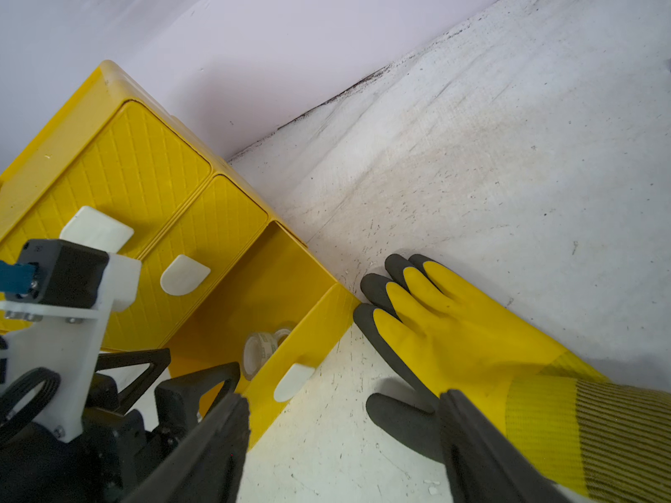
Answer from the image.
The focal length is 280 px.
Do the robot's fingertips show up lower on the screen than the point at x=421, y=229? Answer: yes
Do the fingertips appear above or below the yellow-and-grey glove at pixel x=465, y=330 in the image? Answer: below
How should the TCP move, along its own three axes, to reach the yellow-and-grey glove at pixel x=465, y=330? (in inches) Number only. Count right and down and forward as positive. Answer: (3.8, 2.6, 4.3)
